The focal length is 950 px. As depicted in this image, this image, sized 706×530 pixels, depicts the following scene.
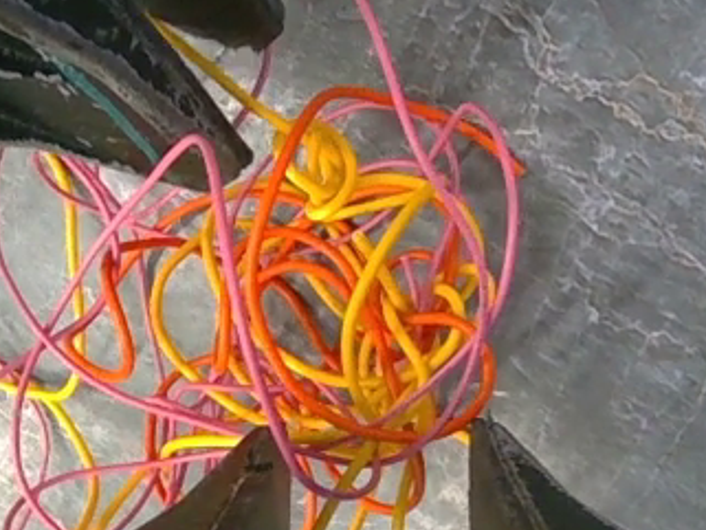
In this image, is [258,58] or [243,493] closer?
[243,493]

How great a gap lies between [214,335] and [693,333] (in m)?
0.09

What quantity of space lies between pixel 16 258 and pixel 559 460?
12.2 cm

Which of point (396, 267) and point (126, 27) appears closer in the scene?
point (126, 27)

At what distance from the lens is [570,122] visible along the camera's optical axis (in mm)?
162

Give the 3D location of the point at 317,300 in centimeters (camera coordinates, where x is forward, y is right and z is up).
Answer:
(17.6, -0.6, -0.7)

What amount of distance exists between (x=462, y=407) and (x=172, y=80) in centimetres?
7.3

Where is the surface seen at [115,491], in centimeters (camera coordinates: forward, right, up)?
(21.1, -5.3, -5.1)

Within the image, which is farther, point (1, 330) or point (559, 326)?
point (1, 330)

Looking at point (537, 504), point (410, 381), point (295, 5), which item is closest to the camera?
point (537, 504)

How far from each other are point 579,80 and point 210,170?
0.209ft

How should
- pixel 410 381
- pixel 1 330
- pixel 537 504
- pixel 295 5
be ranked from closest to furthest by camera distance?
pixel 537 504
pixel 410 381
pixel 295 5
pixel 1 330

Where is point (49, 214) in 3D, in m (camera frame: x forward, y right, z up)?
(0.202, -0.063, 0.010)

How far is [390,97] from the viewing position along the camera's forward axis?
16.8cm

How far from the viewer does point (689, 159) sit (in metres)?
0.16

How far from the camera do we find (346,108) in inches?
6.83

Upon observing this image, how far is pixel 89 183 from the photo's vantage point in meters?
0.20

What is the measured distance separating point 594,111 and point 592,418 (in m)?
0.06

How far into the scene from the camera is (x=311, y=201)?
0.16 m

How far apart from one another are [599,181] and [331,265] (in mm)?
48

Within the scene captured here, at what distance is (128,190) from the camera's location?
19.4cm

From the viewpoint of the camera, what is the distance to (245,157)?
151mm

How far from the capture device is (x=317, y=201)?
0.16 metres
